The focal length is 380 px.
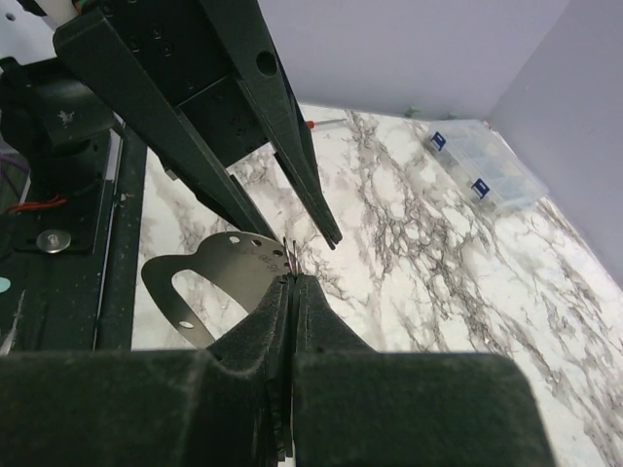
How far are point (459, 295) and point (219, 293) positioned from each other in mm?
307

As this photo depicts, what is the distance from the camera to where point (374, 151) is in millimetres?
651

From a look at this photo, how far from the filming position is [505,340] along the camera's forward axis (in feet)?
1.553

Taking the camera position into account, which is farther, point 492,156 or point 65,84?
point 492,156

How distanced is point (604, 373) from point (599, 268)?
0.211 meters

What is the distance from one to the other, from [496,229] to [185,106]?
572 millimetres

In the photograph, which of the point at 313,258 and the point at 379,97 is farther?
the point at 379,97

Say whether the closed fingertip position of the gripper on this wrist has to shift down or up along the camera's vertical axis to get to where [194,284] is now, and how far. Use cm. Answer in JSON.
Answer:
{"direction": "down", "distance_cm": 3.2}

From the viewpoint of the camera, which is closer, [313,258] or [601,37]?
[313,258]

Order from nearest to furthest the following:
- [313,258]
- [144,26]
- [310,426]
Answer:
[310,426] < [144,26] < [313,258]

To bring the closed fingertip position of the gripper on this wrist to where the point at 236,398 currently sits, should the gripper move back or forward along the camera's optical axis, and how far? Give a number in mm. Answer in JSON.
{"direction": "back", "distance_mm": 103}

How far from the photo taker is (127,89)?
0.141 meters

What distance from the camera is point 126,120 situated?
14.5 cm

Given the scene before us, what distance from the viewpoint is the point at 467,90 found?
809 mm

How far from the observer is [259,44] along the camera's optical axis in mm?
149

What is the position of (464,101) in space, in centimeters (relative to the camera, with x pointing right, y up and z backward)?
(32.9, 29.5, -83.0)

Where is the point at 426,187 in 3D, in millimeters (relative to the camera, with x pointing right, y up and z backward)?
(186, 81, -630)

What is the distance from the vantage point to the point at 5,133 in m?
0.335

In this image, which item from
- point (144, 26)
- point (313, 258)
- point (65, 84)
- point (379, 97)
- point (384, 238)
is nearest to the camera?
point (144, 26)

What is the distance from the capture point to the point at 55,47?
0.127 m

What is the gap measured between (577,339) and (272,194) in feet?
1.504

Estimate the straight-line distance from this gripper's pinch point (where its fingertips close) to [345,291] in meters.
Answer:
0.309

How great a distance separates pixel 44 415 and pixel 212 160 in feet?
0.459

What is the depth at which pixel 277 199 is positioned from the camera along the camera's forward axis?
0.515m

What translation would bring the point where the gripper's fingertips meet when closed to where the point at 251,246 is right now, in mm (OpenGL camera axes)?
(-21, 15, -16)

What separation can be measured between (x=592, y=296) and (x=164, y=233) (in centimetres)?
61.8

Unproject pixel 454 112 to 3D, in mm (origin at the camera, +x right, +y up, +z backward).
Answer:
(312, 277, -848)
